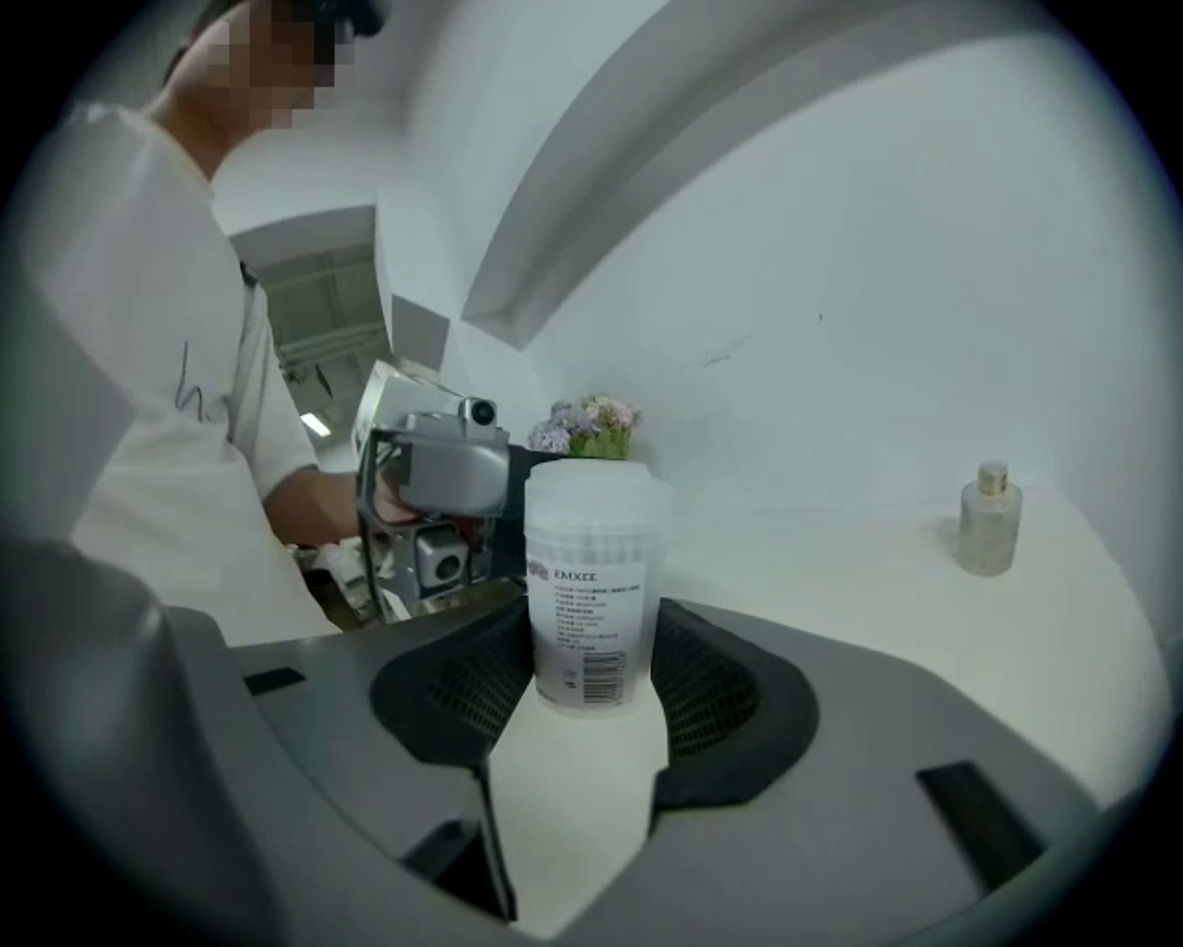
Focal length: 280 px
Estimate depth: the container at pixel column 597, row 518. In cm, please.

About 7.6 cm.

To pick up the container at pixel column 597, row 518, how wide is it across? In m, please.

It measures about 0.042 m.

